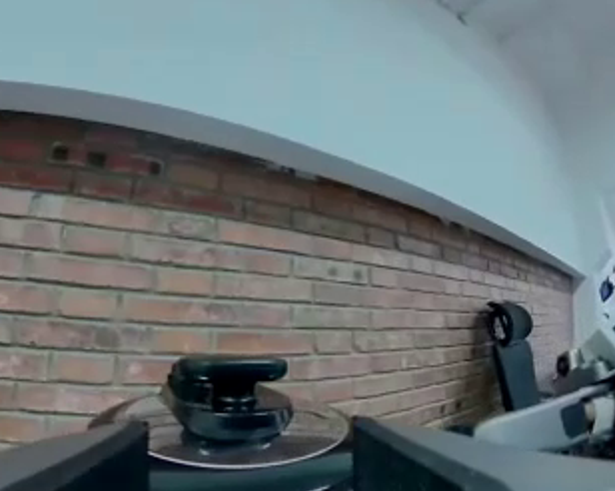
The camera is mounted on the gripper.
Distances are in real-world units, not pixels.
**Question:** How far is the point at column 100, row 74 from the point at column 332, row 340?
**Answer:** 73.4 centimeters.

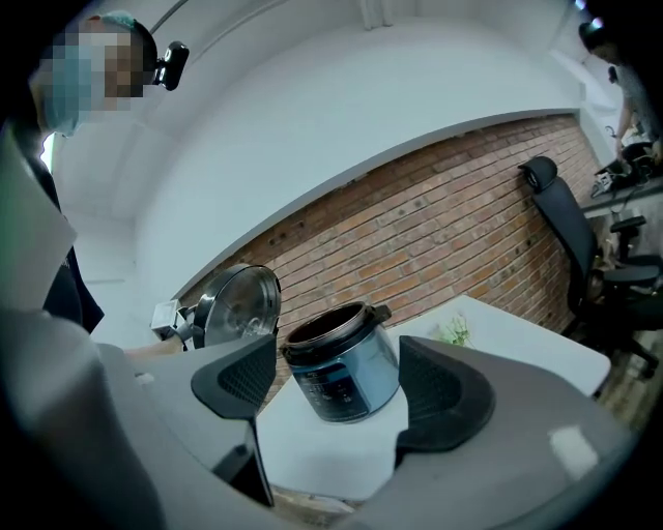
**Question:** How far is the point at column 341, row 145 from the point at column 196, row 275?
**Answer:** 114.0 centimeters.

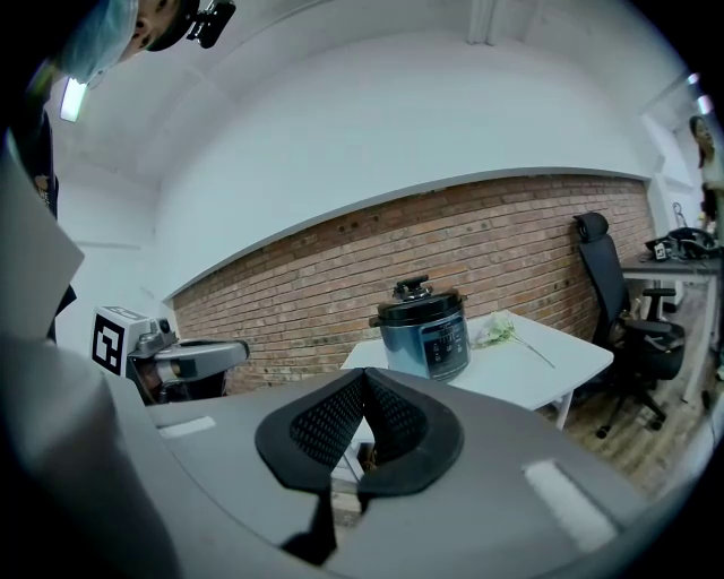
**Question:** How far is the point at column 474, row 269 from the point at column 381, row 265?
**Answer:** 46.9 centimeters.

